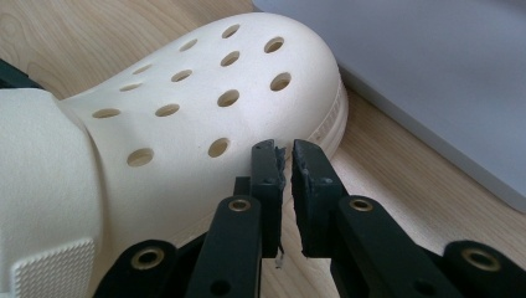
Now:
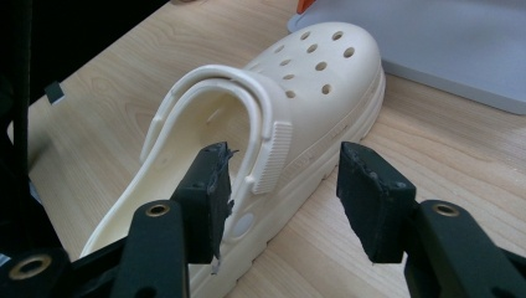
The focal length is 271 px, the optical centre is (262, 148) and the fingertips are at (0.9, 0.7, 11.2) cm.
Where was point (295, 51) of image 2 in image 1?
[206, 57]
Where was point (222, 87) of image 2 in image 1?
out of view
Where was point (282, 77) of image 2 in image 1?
[157, 109]
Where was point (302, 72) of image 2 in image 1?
[194, 104]
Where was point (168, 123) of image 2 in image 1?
out of view
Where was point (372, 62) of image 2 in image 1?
[318, 102]
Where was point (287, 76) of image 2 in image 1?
[166, 107]
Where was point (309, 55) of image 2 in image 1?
[221, 70]
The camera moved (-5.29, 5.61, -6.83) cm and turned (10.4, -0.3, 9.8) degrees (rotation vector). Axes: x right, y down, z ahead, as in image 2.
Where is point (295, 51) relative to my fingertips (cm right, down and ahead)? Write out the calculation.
Same point in image 1: (206, 57)
Lens distortion: small
Without the rotation = (206, 57) rotated by (-10.4, 0.3, -9.8) degrees = (200, 119)
Parallax in x = 200 − 295 = -95 px
Pixels from centre = 200 − 262 = -62 px
Depth = (focal length × move right − pixels from centre × move ahead) / parallax = (271 × (-5.29) − (-62) × (-6.83)) / (-95) = (-1433.59 − 423.46) / (-95) = -1857.05 / (-95) = 19.5 cm
Right of the camera = (x − centre x) × depth / focal length = (295 − 262) × 19.5 / 271 = 2.4 cm
Down from the camera = (y − centre y) × depth / focal length = (51 − 148) × 19.5 / 271 = -7.0 cm
From the fingertips = (right, down, depth) − fingertips = (2.4, -7.0, 19.5) − (0.9, 0.7, 11.2) = (1.5, -7.7, 8.3) cm
Would closing now pinch that exact spot? no
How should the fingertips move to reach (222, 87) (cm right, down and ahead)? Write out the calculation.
Same point in image 1: out of view, so can't triangulate
Depth by eye ≈ 14.2 cm
Right of the camera = (x − centre x) × depth / focal length = (222 − 262) × 14.2 / 271 = -2.1 cm
Down from the camera = (y − centre y) × depth / focal length = (87 − 148) × 14.2 / 271 = -3.2 cm
From the fingertips = (right, down, depth) − fingertips = (-2.1, -3.2, 14.2) − (0.9, 0.7, 11.2) = (-3.0, -3.9, 3.0) cm
Would closing now pinch that exact spot? no
